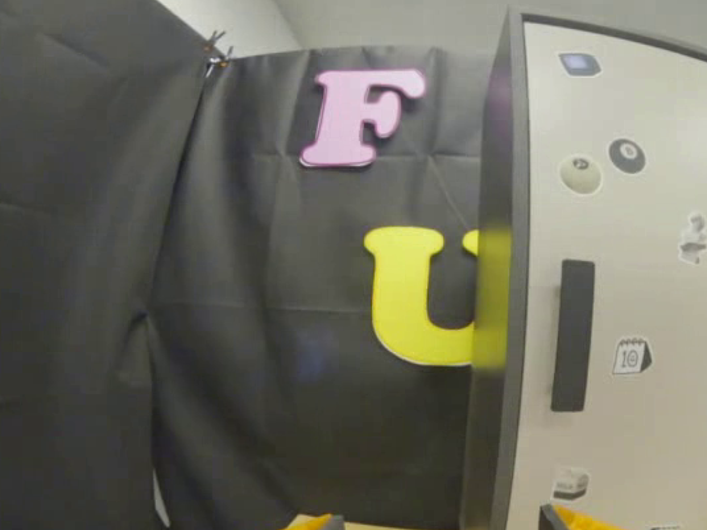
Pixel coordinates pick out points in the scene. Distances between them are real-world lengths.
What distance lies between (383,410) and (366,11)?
9.263 ft

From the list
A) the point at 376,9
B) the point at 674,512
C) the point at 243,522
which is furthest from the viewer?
the point at 376,9

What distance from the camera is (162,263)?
0.96 m

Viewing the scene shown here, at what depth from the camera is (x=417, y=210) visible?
923mm

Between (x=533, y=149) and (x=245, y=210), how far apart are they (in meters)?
0.74

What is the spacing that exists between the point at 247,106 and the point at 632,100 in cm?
95.6

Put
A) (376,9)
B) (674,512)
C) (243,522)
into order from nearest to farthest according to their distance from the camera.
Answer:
(674,512), (243,522), (376,9)

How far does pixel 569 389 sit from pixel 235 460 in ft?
2.65

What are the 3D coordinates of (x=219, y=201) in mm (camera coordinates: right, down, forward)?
(-329, -178, 982)

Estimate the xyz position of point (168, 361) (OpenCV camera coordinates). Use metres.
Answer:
(-0.452, 0.244, 0.914)

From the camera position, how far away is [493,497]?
350 mm

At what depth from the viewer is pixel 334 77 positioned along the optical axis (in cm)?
107.0

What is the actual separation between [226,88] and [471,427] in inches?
44.80

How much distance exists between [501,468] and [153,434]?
87.9 centimetres

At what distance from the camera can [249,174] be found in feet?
3.30

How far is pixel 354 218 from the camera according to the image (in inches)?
36.98

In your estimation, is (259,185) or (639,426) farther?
(259,185)

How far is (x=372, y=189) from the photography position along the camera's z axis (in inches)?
37.67

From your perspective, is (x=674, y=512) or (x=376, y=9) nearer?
(x=674, y=512)

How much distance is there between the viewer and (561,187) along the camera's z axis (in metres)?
0.37

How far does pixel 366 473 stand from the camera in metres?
0.81

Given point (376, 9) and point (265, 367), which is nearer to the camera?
point (265, 367)

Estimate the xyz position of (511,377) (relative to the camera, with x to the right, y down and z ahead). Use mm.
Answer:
(146, 121, 362)
